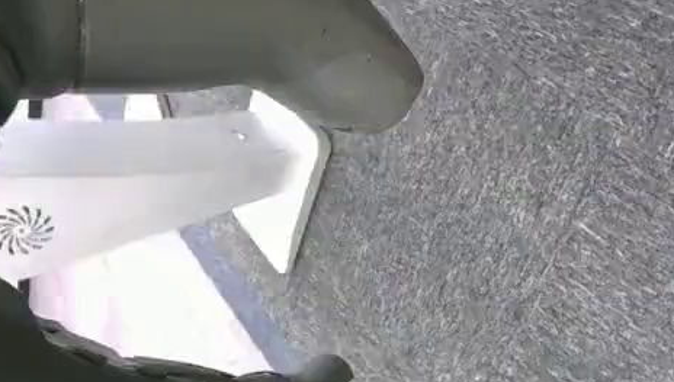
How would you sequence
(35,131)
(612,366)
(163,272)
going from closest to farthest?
(612,366) < (35,131) < (163,272)

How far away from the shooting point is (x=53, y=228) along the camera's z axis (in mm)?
1097

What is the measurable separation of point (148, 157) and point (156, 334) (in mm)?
1044

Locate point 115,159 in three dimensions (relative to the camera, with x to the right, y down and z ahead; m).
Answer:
(-0.379, -0.052, 1.150)

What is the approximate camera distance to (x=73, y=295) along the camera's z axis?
8.969ft

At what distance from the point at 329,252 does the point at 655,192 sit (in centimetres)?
70.5

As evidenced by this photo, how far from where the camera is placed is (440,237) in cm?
103.9

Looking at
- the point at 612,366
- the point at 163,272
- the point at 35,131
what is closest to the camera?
the point at 612,366

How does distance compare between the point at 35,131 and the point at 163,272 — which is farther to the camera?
the point at 163,272

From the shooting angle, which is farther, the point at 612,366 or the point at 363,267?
the point at 363,267

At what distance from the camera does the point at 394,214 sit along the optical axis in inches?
44.55

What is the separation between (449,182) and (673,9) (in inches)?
16.45

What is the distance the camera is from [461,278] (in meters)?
1.004

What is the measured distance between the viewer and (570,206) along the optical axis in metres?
0.838

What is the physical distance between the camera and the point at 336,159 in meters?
1.265

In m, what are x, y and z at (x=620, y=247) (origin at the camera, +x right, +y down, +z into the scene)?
(0.369, 0.072, 0.777)

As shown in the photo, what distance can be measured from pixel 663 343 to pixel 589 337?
10.6 centimetres

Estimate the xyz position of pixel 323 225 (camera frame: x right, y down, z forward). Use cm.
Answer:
(-2.6, 7.4, 131.0)

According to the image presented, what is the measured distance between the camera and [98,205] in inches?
44.10

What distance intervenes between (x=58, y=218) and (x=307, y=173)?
460 mm

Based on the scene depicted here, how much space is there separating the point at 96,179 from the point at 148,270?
39.98 inches

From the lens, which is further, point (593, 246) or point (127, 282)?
point (127, 282)

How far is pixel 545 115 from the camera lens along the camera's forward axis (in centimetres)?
86.9
